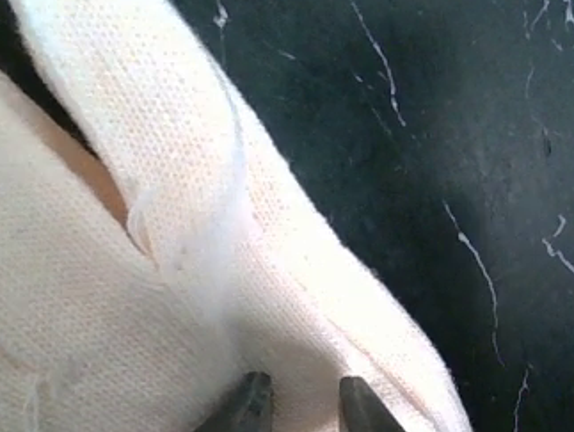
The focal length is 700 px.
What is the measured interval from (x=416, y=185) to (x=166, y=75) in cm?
7.0

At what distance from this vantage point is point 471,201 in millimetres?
178

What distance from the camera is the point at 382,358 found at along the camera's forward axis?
5.63 inches

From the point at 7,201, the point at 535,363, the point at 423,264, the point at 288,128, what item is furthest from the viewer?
the point at 535,363

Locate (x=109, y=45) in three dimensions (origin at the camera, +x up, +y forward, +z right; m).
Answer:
(0.029, 0.123, -0.030)

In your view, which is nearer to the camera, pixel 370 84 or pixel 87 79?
pixel 87 79

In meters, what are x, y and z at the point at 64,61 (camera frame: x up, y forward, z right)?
(0.025, 0.120, -0.037)

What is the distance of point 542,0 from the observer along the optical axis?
0.18 metres

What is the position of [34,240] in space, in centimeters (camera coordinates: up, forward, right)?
(-0.4, 12.1, -4.3)

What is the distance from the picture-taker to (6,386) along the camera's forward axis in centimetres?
11.7

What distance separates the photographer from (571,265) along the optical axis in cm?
20.0

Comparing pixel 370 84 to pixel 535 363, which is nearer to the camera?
pixel 370 84

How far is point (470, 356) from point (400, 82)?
0.07m

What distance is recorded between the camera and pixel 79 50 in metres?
0.12

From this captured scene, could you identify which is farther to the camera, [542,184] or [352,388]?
[542,184]

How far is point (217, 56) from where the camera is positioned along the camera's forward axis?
0.465 feet

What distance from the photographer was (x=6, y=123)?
0.12 meters

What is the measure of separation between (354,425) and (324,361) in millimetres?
27

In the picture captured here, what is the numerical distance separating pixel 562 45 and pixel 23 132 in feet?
0.46

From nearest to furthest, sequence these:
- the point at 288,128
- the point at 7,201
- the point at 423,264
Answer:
the point at 7,201
the point at 288,128
the point at 423,264

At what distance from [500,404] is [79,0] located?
0.15 m

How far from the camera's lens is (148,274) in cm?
12.7

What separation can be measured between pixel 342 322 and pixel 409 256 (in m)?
0.04
